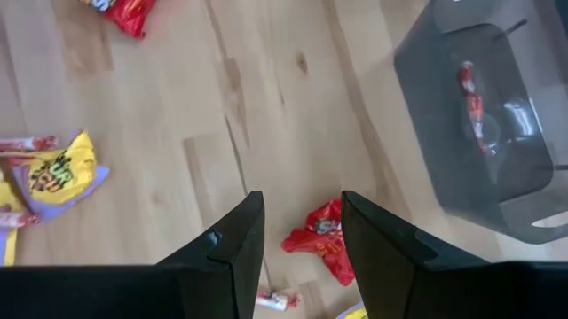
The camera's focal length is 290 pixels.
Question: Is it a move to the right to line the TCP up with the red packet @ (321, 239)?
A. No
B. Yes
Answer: B

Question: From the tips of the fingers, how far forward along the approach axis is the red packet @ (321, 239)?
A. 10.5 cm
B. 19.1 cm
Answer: A

